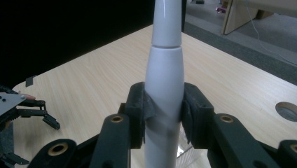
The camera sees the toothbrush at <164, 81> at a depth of 82 mm.
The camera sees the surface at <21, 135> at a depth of 355 mm.
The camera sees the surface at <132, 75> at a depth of 452 mm.
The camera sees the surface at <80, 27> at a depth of 595 mm.
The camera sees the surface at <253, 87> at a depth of 368 mm.
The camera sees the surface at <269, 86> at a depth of 366 mm.
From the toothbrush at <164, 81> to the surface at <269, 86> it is 404 mm.
